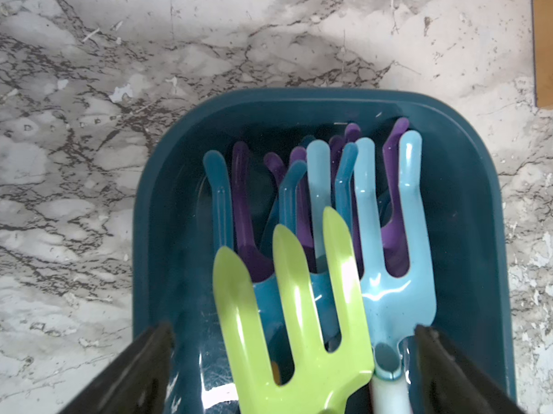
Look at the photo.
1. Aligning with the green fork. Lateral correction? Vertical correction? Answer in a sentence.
Move 0.2 cm right and 4.4 cm down to align with the green fork.
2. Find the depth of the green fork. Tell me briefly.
About 11.9 cm from the camera.
